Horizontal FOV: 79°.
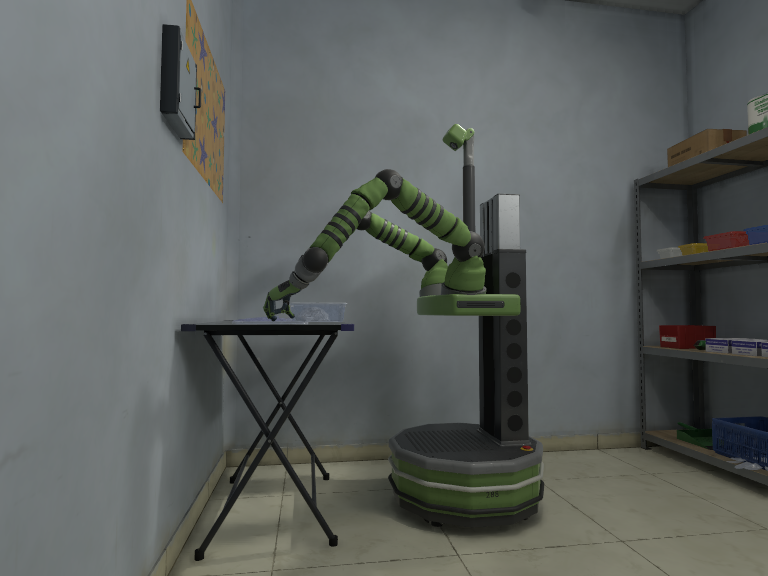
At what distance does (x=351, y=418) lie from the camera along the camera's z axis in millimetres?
2495

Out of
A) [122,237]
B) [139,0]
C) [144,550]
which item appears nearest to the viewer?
[122,237]

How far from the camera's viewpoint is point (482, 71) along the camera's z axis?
2.72m

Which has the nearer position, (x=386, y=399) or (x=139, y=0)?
(x=139, y=0)

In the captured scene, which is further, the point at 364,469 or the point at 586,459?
the point at 586,459

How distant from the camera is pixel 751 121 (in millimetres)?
2223

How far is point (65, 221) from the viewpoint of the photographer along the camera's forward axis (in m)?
0.80

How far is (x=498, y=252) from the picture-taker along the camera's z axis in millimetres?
1890

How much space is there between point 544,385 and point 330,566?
1.68 m

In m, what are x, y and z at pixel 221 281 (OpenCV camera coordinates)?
(-0.785, -0.031, 2.242)

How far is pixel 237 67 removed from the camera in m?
2.49

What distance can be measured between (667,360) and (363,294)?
74.75 inches

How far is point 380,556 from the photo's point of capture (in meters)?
1.51

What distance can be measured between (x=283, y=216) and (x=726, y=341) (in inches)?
90.90

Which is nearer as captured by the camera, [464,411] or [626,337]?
[464,411]

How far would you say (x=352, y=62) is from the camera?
8.531ft

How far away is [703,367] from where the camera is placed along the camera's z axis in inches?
110.09

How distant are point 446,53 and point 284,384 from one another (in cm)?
208.4

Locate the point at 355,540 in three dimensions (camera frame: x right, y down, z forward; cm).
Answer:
(-9.9, 87.7, 161.3)

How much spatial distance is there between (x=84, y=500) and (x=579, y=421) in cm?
252.8

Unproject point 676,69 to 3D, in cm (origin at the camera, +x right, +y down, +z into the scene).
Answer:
(185.1, -138.3, 293.8)

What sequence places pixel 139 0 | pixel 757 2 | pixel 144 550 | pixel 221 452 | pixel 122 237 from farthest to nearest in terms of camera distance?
pixel 757 2 > pixel 221 452 > pixel 144 550 > pixel 139 0 > pixel 122 237

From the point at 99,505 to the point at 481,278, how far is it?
131.5 centimetres
